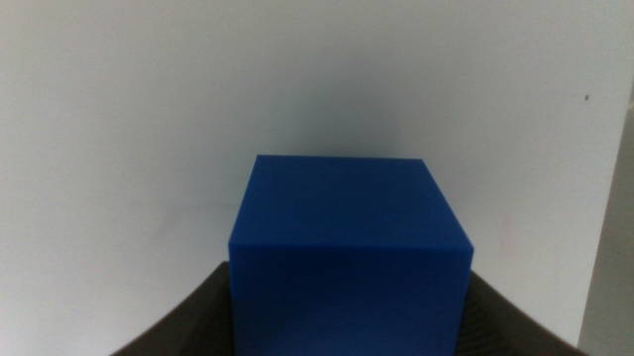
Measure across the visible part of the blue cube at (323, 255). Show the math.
True size ≈ 5.3 cm
Edge pixels: (229, 255), (472, 255)
Apparent size = 472 - 229 = 243 px
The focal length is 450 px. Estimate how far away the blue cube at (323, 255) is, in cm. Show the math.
Depth = focal length * true size / apparent size = 450 * 5.3 / 243 = 9.8 cm
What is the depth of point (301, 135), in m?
0.16
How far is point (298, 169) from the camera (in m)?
0.13
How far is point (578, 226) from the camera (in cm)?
17.6
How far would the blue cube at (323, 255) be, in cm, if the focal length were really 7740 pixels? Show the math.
Depth = focal length * true size / apparent size = 7740 * 5.3 / 243 = 168.8 cm
